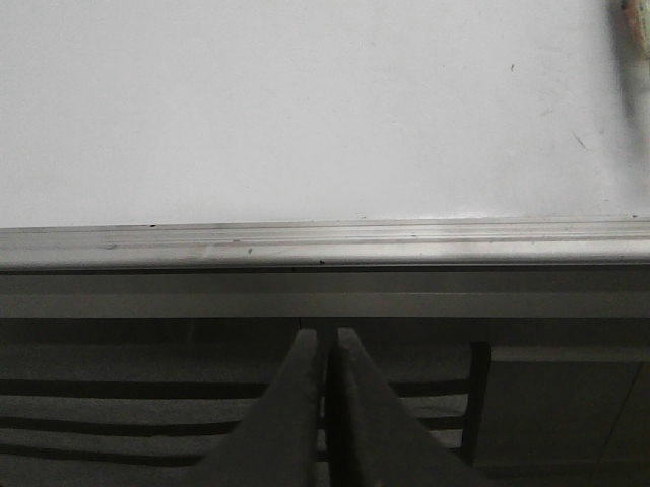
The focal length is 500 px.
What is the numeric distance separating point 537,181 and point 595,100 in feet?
0.142

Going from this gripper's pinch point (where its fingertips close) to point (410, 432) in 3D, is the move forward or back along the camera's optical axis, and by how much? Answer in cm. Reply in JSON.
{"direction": "back", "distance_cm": 4.3}

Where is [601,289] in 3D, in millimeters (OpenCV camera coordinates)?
(129, 31, 235)

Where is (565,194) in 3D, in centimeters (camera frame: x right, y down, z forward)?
(10.8, -1.3, 22.8)

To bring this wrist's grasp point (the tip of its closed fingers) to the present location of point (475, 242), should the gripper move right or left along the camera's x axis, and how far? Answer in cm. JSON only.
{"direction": "right", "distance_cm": 6.9}

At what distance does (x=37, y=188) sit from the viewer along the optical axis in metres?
0.252

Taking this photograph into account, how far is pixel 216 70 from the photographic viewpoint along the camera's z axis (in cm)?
24.3

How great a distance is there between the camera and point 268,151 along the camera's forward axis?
0.241 m

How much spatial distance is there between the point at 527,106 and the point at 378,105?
67 mm

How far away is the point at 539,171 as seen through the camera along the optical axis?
22.9 centimetres

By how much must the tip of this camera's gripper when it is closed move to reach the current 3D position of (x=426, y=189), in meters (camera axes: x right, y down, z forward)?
(0.048, -0.049, 0.118)

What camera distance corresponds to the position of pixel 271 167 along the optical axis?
0.241 m

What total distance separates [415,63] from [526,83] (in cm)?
5.1

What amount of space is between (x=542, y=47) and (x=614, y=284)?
11.3 cm

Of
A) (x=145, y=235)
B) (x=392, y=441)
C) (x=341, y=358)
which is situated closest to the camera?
(x=392, y=441)

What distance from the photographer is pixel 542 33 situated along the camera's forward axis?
228mm

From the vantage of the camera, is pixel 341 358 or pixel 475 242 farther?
pixel 475 242

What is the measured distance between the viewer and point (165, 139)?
246 millimetres

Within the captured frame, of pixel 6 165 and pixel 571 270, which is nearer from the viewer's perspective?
pixel 571 270

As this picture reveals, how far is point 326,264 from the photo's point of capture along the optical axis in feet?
0.769

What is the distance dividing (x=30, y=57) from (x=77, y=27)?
28 millimetres

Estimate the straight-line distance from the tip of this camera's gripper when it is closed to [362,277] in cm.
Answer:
12.5

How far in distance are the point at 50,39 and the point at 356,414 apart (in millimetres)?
253

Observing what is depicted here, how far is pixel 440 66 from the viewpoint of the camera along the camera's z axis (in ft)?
0.764

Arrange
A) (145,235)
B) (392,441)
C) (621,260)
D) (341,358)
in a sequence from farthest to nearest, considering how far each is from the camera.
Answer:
(145,235)
(621,260)
(341,358)
(392,441)

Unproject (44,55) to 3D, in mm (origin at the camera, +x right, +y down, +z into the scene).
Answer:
(-139, -83, 251)

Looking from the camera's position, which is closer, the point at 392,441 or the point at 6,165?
the point at 392,441
